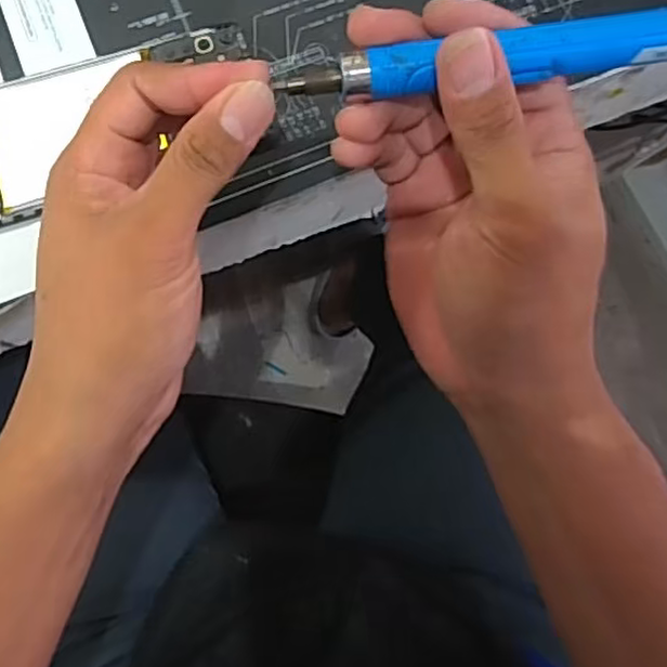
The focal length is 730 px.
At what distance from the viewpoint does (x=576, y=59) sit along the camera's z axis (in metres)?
0.245

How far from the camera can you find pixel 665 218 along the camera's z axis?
47.54 inches

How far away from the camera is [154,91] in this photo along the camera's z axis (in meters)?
0.237

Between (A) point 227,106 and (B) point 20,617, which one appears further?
(B) point 20,617

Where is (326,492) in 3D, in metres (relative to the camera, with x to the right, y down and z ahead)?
(-0.011, 0.114, 0.614)

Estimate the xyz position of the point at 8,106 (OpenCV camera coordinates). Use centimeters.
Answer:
(-16.1, -11.0, 32.6)

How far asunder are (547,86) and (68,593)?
0.843 ft

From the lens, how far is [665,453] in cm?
121.5

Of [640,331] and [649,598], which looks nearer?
[649,598]

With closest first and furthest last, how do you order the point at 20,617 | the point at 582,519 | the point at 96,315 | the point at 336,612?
the point at 96,315 < the point at 20,617 < the point at 582,519 < the point at 336,612

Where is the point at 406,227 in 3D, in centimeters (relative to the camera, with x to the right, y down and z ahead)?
(2.8, -4.5, 30.0)

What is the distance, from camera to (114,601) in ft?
1.558

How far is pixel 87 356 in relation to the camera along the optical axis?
0.766 feet

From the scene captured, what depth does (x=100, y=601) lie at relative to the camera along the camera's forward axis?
1.551ft

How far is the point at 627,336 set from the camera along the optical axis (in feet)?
3.943

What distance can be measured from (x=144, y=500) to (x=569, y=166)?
14.65 inches

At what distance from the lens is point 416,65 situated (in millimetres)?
235

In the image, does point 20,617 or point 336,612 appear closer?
point 20,617

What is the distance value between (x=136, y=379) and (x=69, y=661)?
0.286m

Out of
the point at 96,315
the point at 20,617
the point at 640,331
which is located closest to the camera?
the point at 96,315

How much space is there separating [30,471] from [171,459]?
0.303 m

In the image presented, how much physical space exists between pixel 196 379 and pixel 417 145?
0.844m

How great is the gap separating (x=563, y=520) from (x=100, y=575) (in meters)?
0.296
